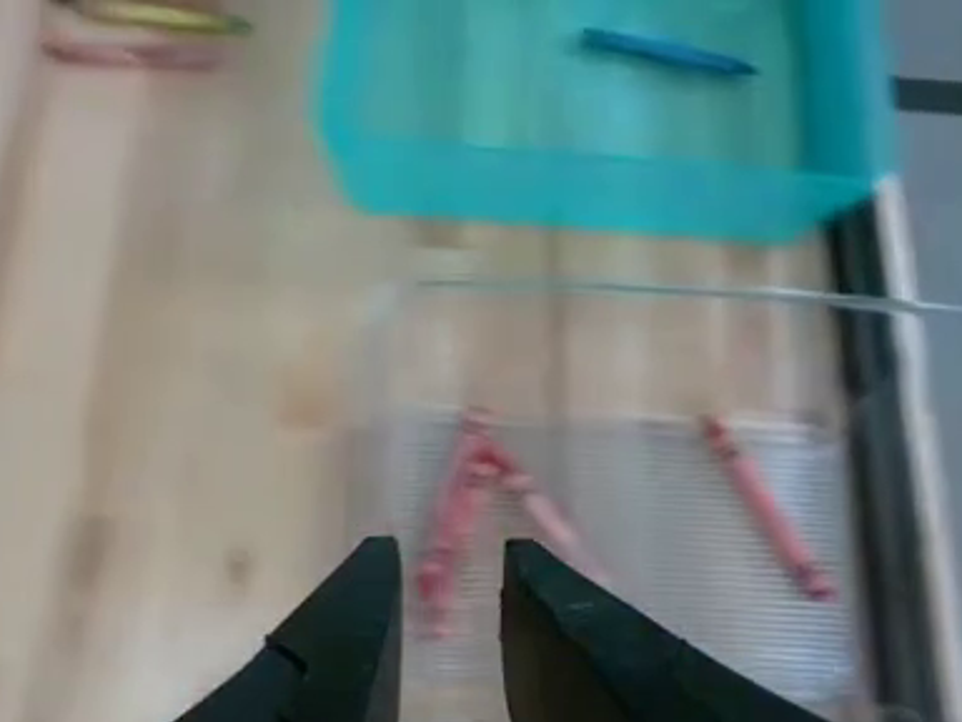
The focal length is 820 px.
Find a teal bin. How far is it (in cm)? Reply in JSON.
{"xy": [497, 124], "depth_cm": 42.5}
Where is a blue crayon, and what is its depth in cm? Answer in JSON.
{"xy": [620, 41], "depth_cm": 43.3}
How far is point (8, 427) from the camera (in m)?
0.376
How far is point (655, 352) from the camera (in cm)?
39.1
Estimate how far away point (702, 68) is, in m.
0.434
